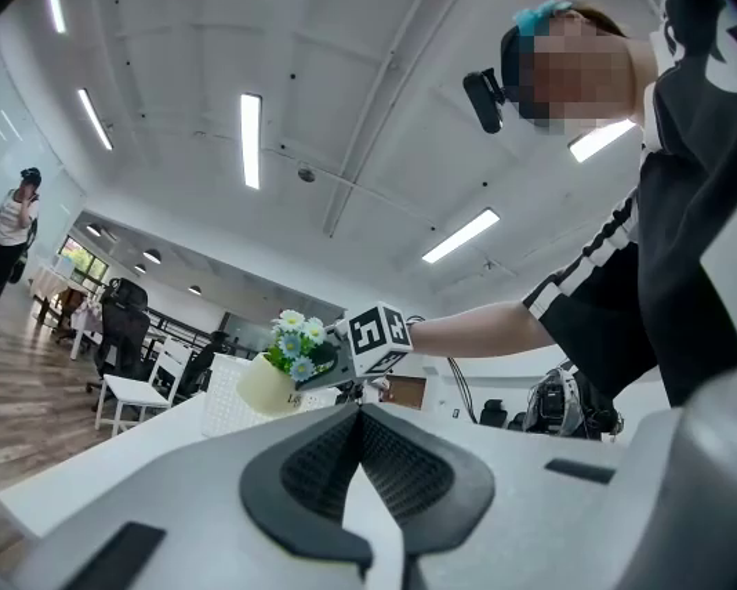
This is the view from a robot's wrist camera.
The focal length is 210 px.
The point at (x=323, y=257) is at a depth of 3687 mm.
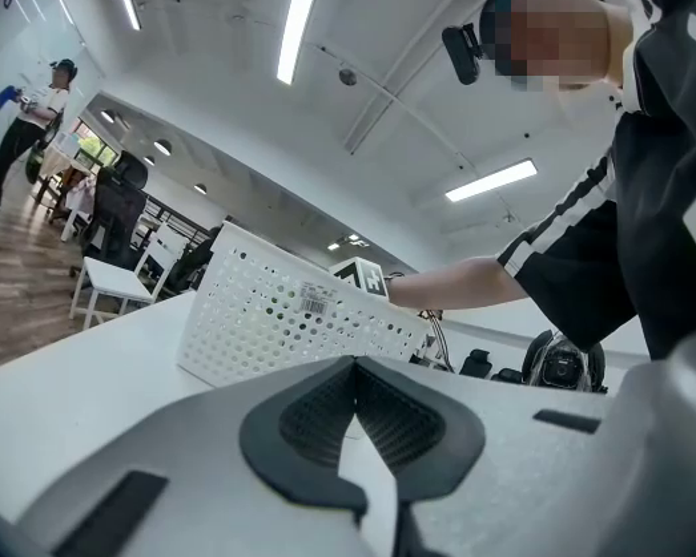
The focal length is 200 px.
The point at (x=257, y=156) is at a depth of 2675 mm.
